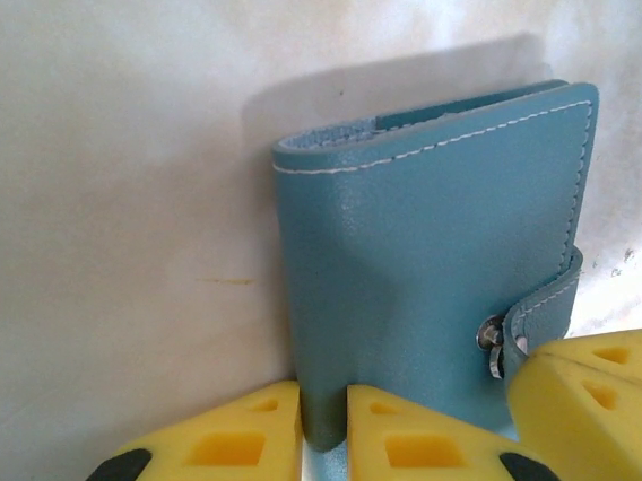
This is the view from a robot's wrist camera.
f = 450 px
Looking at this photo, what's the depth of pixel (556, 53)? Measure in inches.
Around 4.4 in.

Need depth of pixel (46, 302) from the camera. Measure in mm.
Around 61 mm.

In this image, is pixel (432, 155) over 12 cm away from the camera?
Nope.

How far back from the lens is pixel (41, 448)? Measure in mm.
Around 66 mm.

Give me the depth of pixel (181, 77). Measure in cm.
Around 6.2 cm.

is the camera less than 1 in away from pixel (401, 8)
Nope.

